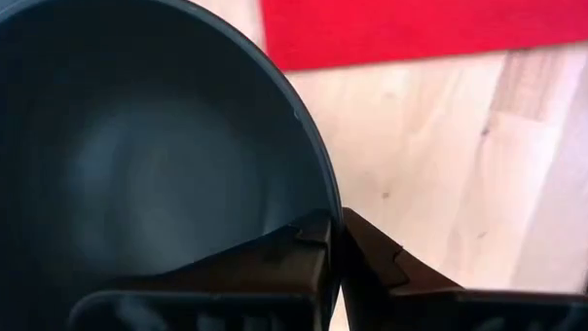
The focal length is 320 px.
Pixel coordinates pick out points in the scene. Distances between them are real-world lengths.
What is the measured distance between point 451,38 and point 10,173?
24.8cm

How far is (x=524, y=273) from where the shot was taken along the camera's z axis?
0.711ft

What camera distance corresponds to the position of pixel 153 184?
0.141m

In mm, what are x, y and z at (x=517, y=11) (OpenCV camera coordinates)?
(141, -97, 200)

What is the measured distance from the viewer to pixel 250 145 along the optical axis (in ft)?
0.432

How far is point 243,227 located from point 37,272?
9.2cm

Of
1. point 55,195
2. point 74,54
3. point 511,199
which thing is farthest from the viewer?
point 511,199

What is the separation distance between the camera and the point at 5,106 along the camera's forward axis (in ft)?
0.389

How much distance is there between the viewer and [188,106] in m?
0.132

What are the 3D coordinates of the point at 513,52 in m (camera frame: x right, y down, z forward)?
(0.143, -0.074, 0.206)

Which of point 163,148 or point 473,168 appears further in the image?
point 473,168

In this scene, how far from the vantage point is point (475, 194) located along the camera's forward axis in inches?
8.48

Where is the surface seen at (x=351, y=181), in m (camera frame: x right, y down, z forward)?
(0.040, 0.011, 0.221)

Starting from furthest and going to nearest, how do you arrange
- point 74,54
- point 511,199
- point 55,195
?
point 511,199
point 55,195
point 74,54

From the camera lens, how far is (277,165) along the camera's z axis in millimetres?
127

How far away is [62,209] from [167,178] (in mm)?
49

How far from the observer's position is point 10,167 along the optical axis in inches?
5.03

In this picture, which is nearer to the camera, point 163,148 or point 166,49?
point 166,49

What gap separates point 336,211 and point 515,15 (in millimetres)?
200

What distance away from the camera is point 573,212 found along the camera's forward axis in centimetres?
21.1

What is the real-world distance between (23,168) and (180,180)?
6.4cm

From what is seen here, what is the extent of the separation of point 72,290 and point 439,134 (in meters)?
0.225
